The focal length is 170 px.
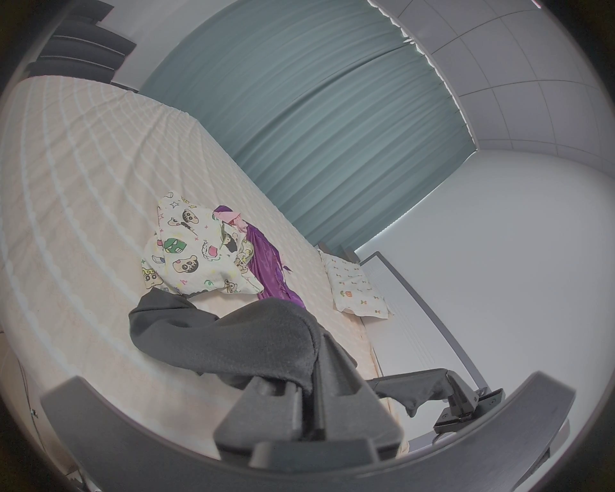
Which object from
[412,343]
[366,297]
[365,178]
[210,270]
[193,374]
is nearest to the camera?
[193,374]

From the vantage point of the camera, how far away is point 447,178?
1.57 meters

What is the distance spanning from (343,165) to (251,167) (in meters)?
0.90

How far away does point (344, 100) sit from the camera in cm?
125.8

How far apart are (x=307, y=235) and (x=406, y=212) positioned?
1.19m

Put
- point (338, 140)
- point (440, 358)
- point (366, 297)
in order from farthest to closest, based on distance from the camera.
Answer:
point (338, 140) > point (366, 297) > point (440, 358)

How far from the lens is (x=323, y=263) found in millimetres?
1334

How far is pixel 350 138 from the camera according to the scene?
1419 mm

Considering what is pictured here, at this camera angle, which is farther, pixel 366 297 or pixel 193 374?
pixel 366 297

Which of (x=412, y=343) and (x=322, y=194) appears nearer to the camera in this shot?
(x=412, y=343)

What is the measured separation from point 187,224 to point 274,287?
0.959 ft

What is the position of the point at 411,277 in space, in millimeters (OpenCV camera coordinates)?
(776, 236, 1096)

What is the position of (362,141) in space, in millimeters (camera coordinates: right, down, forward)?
(549, -1035, 1436)

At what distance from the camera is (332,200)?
1679 millimetres

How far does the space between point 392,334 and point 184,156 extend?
56.25 inches

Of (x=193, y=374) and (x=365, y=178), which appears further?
(x=365, y=178)

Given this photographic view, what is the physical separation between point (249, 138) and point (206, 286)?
1.59 m

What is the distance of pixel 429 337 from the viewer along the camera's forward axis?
701mm

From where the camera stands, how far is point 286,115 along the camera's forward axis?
1302mm

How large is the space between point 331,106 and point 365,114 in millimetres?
350

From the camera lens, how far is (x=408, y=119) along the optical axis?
52.36 inches

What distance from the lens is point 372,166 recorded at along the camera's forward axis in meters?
1.54

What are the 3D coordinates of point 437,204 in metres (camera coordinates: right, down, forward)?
(1.365, -0.437, 1.430)
